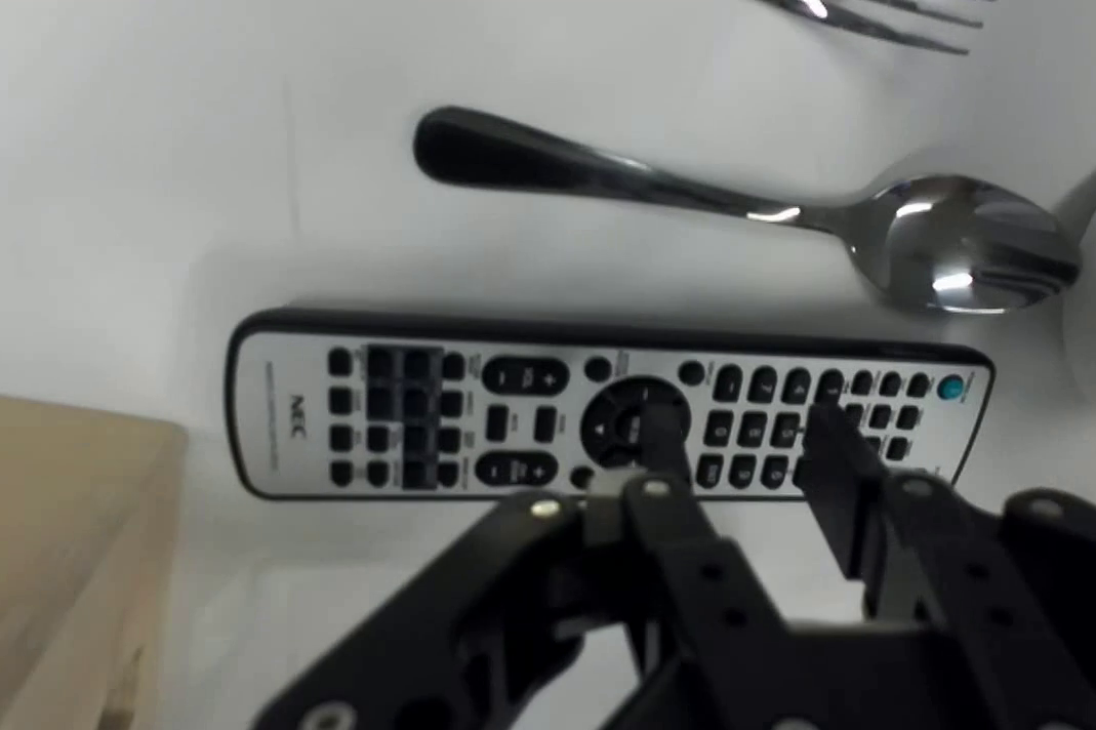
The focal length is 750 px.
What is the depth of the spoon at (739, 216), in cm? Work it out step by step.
True span ~ 18.1 cm
Opposite edges: (425, 174), (1081, 263)
Apparent span = sqrt((1081 - 425)**2 + (263 - 174)**2) = 662 px
Depth = focal length * true span / apparent span = 750 * 18.1 / 662 = 20.5 cm
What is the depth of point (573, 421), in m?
0.199
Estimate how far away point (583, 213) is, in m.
0.196
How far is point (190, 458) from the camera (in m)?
0.204
